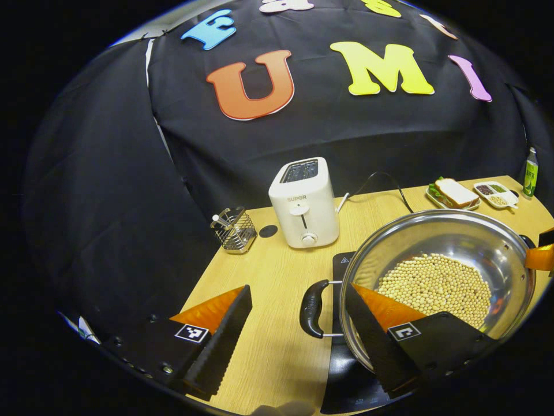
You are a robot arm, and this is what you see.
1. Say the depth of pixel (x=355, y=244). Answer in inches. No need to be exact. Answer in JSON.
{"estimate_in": 15}
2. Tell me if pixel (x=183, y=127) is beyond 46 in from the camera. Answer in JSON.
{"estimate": false}
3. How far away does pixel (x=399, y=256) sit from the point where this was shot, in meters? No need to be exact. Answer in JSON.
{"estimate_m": 0.22}
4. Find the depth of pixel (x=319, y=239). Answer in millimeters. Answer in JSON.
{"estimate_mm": 387}
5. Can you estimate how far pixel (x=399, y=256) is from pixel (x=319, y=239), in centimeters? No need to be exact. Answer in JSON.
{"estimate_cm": 19}
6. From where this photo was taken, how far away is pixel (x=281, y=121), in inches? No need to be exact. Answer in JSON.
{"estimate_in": 22}
